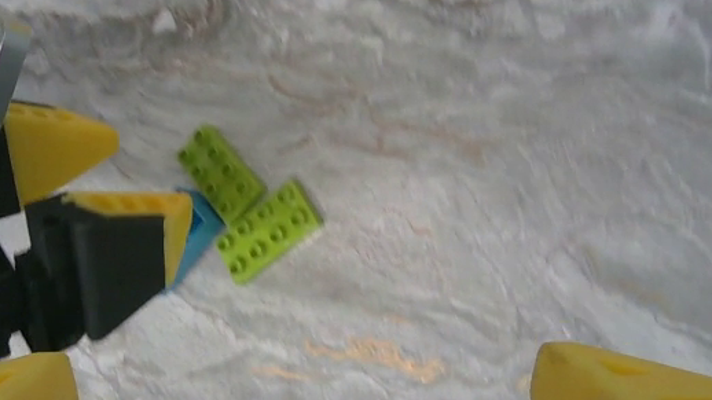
how much left or right till im lined up with the studs-up blue lego seen at 208,224
[cm]
Answer: Left by 5.3 centimeters
Looking at this frame, how far are the fingertips from the lime green lego seen at 285,217 (cm)?
Answer: 21.1 centimeters
Say the depth of the studs-up blue lego seen at 208,224. [cm]
Answer: 31.7 centimeters
